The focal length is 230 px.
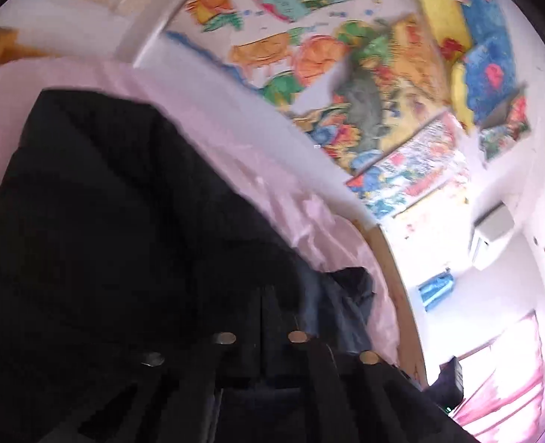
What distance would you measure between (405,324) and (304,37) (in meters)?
0.691

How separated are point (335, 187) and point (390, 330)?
0.380 meters

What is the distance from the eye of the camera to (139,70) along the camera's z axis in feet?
0.692

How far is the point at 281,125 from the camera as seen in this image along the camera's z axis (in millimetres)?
419

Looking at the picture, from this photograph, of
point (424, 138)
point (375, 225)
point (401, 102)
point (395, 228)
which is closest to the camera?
point (401, 102)

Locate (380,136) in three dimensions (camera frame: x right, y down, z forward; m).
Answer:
(0.248, -0.195, 0.464)

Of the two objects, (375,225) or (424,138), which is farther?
(375,225)

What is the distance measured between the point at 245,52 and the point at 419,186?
0.622 m

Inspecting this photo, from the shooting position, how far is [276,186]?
38.4 centimetres

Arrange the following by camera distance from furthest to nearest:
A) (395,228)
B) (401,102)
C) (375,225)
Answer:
(395,228), (375,225), (401,102)

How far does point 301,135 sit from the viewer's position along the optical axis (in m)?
0.444

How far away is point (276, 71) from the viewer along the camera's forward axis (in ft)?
1.076

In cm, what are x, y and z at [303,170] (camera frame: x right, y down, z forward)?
(7.2, -11.7, 51.8)

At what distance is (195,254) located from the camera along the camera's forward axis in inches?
6.83

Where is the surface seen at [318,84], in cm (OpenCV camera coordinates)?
(8.6, -24.6, 35.8)

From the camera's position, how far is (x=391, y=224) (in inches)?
30.30

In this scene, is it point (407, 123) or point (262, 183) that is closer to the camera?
point (262, 183)

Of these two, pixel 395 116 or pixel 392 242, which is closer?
pixel 395 116

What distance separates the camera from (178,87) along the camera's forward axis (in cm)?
31.2

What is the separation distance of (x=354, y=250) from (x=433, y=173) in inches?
15.41

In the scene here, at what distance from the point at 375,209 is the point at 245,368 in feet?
2.338

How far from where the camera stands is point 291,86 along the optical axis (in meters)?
0.355

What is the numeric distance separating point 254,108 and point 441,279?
1716mm
